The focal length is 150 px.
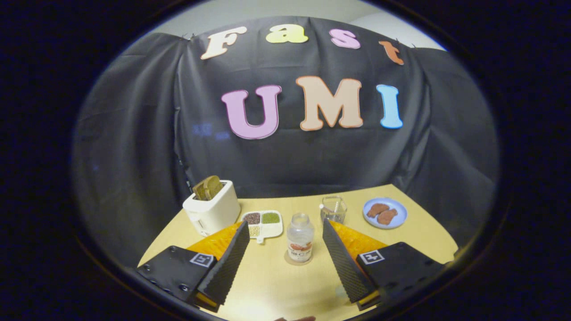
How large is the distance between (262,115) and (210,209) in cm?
51.2

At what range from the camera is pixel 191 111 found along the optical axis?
1.979ft

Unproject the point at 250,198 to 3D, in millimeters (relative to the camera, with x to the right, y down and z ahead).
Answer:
(-222, 207, 788)

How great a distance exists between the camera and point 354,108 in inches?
24.87

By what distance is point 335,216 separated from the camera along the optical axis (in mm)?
408

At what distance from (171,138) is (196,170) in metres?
0.259

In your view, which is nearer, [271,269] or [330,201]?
[271,269]

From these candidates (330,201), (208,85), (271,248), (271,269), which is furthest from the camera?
(208,85)

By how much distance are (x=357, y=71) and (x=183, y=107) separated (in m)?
0.982

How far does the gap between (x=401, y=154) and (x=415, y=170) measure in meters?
0.194

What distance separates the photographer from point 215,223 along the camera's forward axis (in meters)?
0.363

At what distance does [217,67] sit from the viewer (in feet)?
1.731

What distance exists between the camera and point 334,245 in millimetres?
101

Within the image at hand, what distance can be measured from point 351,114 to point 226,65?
721 mm

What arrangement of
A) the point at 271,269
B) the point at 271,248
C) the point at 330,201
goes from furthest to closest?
the point at 330,201 → the point at 271,248 → the point at 271,269

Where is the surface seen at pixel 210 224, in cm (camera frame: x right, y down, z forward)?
(-23.5, 19.9, 35.3)

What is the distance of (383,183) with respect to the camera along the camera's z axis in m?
0.762

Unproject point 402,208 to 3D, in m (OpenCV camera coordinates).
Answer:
(0.443, 0.194, 0.429)

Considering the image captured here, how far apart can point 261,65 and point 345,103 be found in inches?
18.41

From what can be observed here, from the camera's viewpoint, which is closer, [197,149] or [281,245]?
[281,245]

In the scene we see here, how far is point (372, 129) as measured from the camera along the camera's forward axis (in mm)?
672

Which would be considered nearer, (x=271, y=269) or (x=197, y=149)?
(x=271, y=269)

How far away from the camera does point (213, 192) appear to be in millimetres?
430
